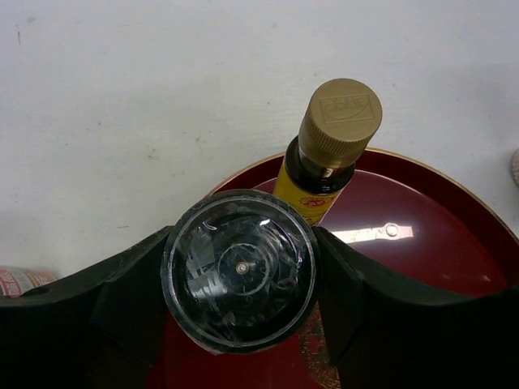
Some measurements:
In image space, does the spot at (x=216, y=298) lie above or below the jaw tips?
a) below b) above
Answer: a) below
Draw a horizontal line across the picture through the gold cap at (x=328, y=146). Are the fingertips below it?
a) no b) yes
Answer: b) yes
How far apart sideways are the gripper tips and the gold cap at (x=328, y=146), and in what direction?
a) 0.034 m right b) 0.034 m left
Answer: a) 0.034 m right
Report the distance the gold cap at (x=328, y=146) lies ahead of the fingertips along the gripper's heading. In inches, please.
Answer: 0.4 in
